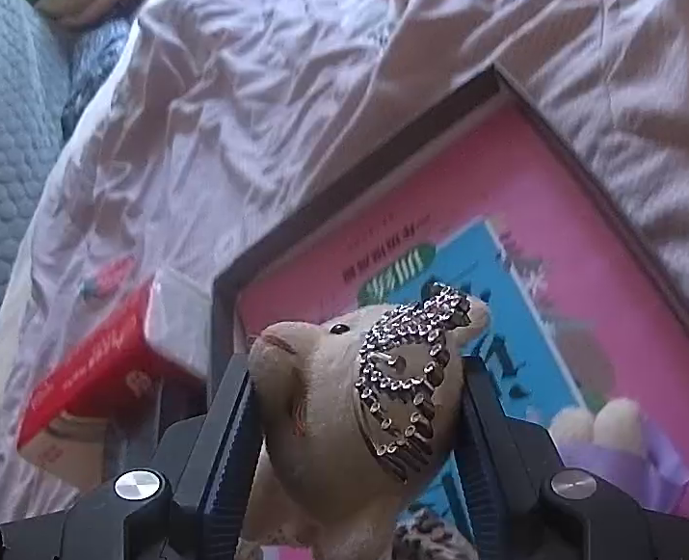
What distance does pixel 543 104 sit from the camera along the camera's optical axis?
302mm

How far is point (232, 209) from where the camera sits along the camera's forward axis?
0.503 m

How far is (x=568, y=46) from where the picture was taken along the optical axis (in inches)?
12.22

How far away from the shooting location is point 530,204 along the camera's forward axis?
0.274m

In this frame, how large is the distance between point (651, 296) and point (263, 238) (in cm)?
23.3

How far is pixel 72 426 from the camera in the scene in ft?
1.155

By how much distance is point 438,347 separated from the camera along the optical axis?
0.106m

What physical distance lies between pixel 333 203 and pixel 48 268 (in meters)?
0.542

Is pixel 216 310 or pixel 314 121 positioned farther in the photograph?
pixel 314 121

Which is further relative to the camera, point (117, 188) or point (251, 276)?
point (117, 188)

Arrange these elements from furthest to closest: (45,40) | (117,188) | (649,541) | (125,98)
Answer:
(45,40) > (125,98) > (117,188) > (649,541)

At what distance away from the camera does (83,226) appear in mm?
749

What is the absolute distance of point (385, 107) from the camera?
1.257 feet

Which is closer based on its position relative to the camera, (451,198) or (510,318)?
(510,318)

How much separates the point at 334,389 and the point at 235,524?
29mm

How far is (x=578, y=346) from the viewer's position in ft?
0.733

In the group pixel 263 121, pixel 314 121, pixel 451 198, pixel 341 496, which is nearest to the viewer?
pixel 341 496

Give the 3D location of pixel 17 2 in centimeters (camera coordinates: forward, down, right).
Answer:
(150.8, -83.4, -103.3)

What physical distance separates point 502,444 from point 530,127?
242mm

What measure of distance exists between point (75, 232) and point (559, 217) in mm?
673

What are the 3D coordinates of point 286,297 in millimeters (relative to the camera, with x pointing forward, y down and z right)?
(361, 11, -35)

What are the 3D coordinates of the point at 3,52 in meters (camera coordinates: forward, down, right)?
(1.374, -0.605, -0.959)

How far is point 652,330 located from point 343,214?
0.662ft
